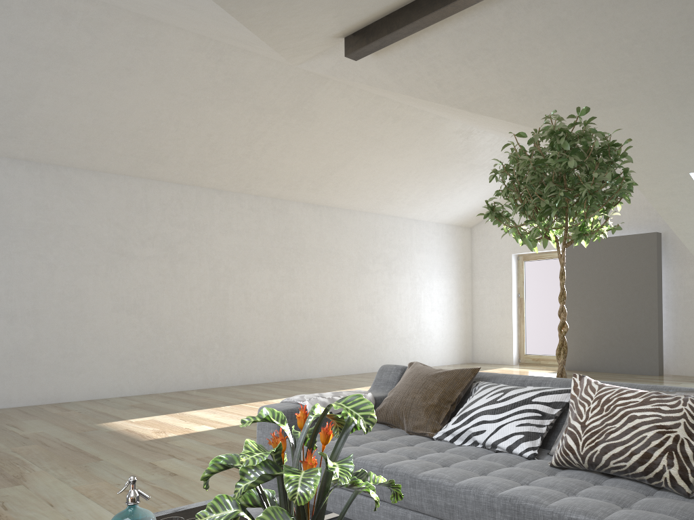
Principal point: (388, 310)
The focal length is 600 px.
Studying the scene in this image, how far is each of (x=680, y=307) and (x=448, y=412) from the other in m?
7.84

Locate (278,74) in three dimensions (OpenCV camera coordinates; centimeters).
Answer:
(-120, -257, 656)

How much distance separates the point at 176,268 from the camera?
315 inches

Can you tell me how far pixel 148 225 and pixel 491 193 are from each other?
6.08m

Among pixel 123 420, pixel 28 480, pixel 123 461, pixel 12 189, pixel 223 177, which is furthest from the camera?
pixel 223 177

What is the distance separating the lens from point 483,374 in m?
2.99

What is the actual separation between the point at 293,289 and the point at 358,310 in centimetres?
136

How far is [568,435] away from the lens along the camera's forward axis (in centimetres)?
217

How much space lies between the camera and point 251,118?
7143 millimetres

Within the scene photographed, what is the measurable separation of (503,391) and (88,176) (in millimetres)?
6493

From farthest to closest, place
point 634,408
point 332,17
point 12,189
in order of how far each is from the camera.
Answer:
point 12,189, point 332,17, point 634,408

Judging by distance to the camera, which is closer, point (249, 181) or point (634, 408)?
point (634, 408)

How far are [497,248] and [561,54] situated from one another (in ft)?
21.9

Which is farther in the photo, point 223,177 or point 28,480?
point 223,177

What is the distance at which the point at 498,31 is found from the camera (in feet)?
17.3

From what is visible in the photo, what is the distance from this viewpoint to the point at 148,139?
7003 millimetres

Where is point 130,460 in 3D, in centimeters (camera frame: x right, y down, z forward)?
(-177, 103, 413)

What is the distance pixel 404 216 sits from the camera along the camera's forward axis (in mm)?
10950

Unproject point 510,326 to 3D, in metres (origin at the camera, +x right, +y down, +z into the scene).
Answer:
(2.37, 0.33, 11.68)

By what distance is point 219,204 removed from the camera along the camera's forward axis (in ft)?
27.7

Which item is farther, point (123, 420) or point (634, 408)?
point (123, 420)

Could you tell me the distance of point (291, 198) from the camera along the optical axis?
922cm

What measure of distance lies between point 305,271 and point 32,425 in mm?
4694
